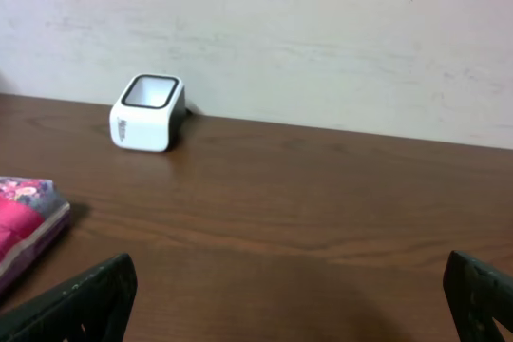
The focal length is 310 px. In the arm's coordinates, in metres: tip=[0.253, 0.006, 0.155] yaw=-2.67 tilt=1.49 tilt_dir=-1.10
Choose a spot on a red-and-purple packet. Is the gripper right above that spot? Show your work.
Red-and-purple packet: at (27, 210)
Where the gripper would land: below the image
Error right in the image ~ -0.220 m
Error up in the image ~ 0.146 m
Image right, in the arm's axes = (cos(yaw), sin(yaw)) = (cos(-2.67), sin(-2.67)) = (-0.891, -0.454)
Image up, in the arm's axes = (-sin(yaw), cos(yaw)) = (0.454, -0.891)
Move = error right * image right + error up * image up = -0.220 * (-0.891, -0.454) + 0.146 * (0.454, -0.891) = (0.262, -0.030) m
Target = tip + move = (0.253, 0.006) + (0.262, -0.030) = (0.515, -0.024) m
Length of the move = sqrt(0.262**2 + (-0.030)**2) = 0.264 m
Lined up (within 0.02 m)? 0.264 >= 0.02, so no
